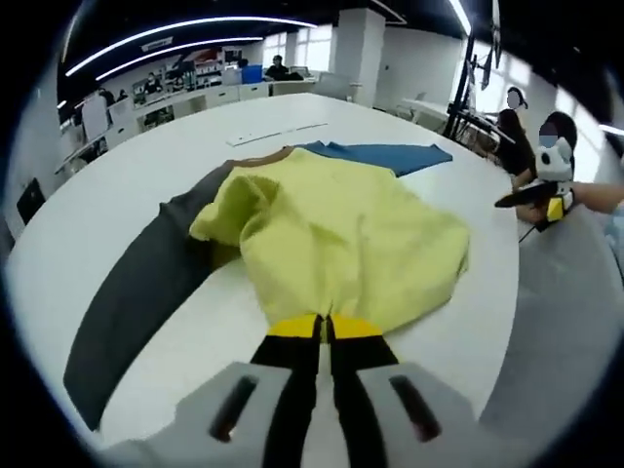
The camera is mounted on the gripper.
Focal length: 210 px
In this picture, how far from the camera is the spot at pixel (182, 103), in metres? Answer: 3.000m
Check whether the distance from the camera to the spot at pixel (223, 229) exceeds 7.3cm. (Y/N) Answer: Y
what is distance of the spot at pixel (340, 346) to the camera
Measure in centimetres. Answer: 8.0cm
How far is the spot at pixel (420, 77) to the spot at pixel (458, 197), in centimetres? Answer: 487.4cm
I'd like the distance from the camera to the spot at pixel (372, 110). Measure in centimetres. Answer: 80.1cm
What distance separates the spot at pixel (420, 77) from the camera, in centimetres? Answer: 328.4cm
